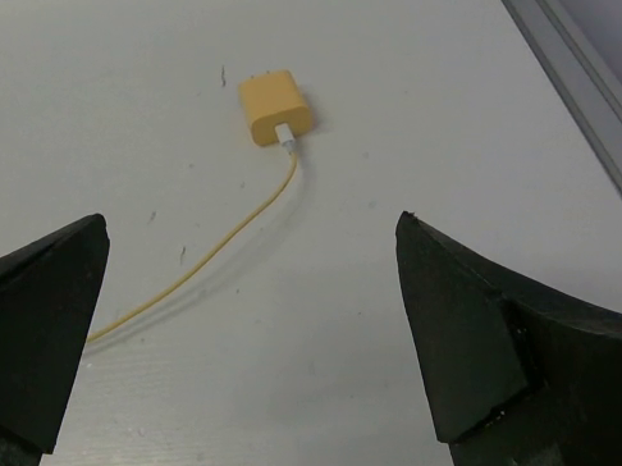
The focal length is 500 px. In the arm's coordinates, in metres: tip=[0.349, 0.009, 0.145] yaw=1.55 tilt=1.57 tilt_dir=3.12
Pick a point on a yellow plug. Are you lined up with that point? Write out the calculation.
Yellow plug: pixel (275, 109)
Going straight down, the gripper lands at: (290, 376)
Offset right in the image ≈ -0.003 m
Offset up in the image ≈ 0.165 m
Image right, in the arm's axes = (cos(yaw), sin(yaw)) = (cos(1.55), sin(1.55)) = (0.021, 1.000)
Image up, in the arm's axes = (-sin(yaw), cos(yaw)) = (-1.000, 0.021)
Move = offset right · image right + offset up · image up = -0.003 · (0.021, 1.000) + 0.165 · (-1.000, 0.021) = (-0.165, 0.000) m
Goal = tip + move = (0.349, 0.009) + (-0.165, 0.000) = (0.184, 0.009) m
Distance to move = √((-0.165)² + 0.000²) = 0.165 m
Lined up (within 0.02 m)? 0.165 ≥ 0.02, so no
